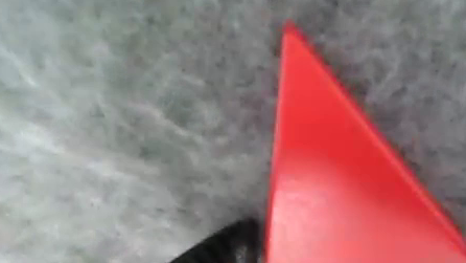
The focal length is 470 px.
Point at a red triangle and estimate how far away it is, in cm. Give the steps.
Pixel: (359, 240)
Edge pixels: (270, 200), (445, 215)
Size in pixels = √((445 - 270)² + (215 - 200)²) = 176 px
True size ≈ 3.9 cm
Depth = focal length × true size / size in pixels = 470 × 3.9 / 176 = 10.4 cm
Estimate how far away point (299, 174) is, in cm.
10.1
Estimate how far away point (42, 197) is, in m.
0.112
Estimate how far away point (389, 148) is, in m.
0.099
